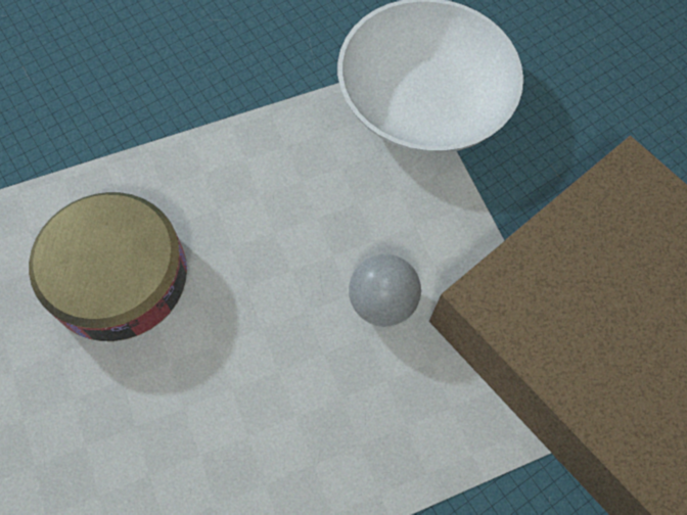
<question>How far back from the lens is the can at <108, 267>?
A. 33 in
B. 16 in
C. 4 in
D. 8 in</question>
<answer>B</answer>
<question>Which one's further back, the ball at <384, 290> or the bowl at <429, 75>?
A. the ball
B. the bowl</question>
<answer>B</answer>
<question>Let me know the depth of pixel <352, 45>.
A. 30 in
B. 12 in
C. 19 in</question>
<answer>C</answer>
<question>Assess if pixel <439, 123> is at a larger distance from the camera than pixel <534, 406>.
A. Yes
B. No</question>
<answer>A</answer>
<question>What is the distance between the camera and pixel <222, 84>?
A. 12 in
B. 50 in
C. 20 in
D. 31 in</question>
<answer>C</answer>
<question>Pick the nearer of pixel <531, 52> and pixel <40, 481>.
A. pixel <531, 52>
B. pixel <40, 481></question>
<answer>B</answer>
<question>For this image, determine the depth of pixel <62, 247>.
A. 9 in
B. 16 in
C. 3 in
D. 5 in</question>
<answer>B</answer>
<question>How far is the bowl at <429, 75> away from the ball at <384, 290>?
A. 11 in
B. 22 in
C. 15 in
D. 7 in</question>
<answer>D</answer>
